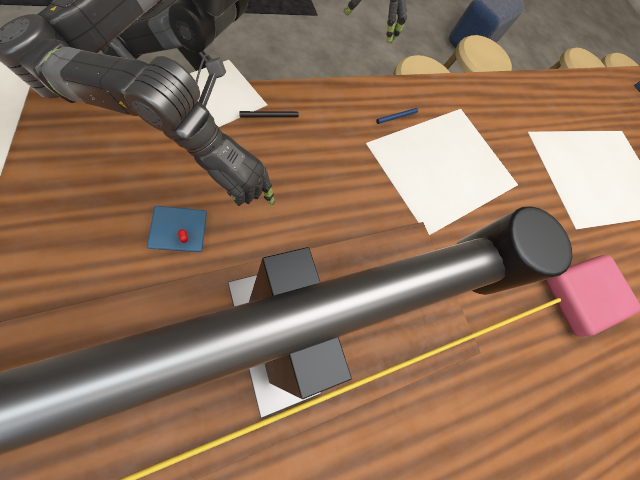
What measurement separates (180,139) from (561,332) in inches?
40.57

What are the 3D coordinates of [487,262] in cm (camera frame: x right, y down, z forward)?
(21.9, 2.9, 41.4)

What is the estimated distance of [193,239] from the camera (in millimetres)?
688

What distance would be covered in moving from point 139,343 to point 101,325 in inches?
14.18

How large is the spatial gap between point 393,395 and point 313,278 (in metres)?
0.459

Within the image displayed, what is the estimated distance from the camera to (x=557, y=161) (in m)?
1.120

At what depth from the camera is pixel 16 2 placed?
1665mm

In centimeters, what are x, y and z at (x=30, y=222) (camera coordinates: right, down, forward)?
(-57.2, -3.5, 62.7)

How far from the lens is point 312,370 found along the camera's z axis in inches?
13.48

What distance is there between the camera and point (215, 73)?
47.5 cm

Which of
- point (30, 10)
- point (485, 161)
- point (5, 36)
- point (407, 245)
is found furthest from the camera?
point (30, 10)

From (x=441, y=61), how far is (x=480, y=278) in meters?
2.584

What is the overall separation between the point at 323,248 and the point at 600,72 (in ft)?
5.359

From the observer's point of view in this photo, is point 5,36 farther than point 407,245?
No

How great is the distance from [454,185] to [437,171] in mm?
66

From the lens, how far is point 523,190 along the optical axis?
102.6cm

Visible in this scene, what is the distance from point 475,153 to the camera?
1.025 meters

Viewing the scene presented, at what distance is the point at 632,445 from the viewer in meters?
0.800

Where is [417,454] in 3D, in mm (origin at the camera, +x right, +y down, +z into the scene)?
(203, 446, 661)

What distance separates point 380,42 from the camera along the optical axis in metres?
2.334

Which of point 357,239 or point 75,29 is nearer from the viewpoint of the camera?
point 75,29

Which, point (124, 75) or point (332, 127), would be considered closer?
point (124, 75)

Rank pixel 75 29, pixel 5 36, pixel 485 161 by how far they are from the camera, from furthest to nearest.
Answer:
pixel 485 161 > pixel 75 29 > pixel 5 36
